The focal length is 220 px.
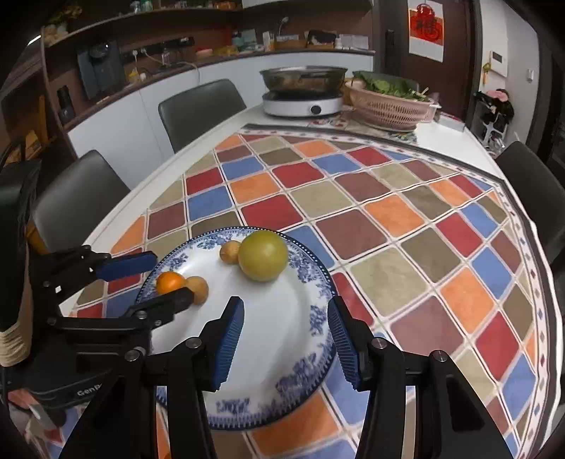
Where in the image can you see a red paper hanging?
(426, 30)

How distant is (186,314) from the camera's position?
19.8 centimetres

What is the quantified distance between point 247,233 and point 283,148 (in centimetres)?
24.8

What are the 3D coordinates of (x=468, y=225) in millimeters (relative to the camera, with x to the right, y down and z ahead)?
(278, -27, 244)

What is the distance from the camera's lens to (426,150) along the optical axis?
39.8 cm

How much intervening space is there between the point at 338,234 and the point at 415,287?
0.110 m

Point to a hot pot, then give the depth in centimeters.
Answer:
(303, 79), 43.3 centimeters

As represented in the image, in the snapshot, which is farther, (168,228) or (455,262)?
(168,228)

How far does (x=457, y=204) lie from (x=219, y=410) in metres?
0.419

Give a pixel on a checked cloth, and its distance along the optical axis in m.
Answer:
(353, 197), 0.297 m

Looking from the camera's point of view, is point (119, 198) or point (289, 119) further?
point (119, 198)

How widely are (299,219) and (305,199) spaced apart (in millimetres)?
41

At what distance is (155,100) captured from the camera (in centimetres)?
72.5

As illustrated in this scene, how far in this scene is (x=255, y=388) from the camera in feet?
0.486

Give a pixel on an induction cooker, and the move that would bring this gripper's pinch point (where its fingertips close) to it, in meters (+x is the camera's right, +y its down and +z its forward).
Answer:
(303, 104), offset (0.045, -0.396, 0.353)

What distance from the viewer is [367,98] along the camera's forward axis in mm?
403

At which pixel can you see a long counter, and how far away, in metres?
[238, 119], 0.593 metres

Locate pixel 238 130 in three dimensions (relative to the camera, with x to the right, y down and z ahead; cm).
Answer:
(-12.6, -30.3, 52.3)

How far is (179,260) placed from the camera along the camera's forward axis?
23.6cm

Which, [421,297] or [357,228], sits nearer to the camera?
[421,297]

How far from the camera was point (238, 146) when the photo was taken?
0.447 m

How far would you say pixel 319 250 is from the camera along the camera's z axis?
0.242m
